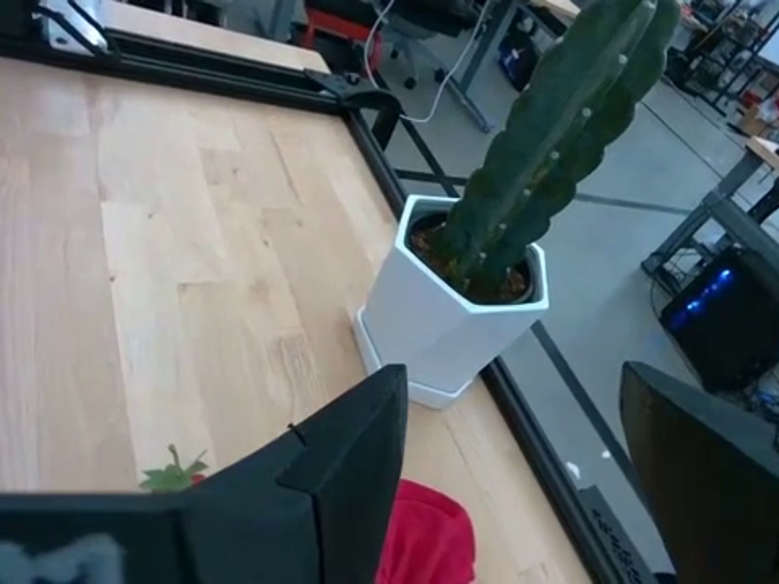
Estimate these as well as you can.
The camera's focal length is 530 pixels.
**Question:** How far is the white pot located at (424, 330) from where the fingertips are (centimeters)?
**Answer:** 29.4 cm, roughly.

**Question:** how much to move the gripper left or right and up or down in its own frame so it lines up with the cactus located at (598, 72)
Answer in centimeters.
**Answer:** To center the cactus located at (598, 72) on the tool axis, the gripper moves 6.9 cm to the right and 7.1 cm up.

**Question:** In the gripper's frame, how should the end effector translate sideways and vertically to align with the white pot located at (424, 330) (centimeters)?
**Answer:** Shift 3.9 cm to the left and 10.9 cm down.

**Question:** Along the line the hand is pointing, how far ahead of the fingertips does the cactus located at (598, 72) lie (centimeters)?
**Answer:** 23.9 cm in the pointing direction.

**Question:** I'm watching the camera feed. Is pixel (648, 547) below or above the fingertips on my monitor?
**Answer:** Pixel (648, 547) appears below the fingertips in the camera image.

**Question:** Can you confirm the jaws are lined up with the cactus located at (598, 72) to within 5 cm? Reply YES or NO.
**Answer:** NO

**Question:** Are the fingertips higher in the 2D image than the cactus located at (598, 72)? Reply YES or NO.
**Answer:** NO.

